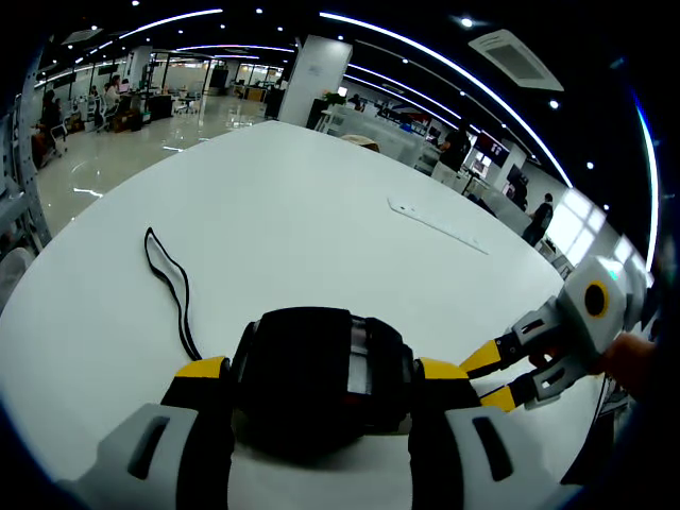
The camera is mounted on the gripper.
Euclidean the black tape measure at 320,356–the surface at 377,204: 38.5 cm.
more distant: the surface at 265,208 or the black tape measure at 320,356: The surface at 265,208.
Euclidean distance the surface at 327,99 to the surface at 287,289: 371.7 cm.
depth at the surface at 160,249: 17.4 cm.
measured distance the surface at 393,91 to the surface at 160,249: 654.2 cm.
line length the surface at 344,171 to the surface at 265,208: 30.3 cm.
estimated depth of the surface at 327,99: 289.9 cm.
